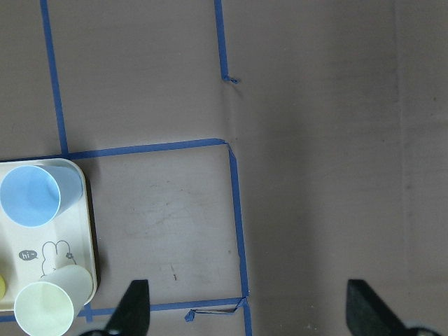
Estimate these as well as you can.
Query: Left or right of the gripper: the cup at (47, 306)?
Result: left
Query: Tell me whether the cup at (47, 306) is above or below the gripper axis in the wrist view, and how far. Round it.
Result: down by 17 cm
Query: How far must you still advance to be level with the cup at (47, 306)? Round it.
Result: approx. 28 cm
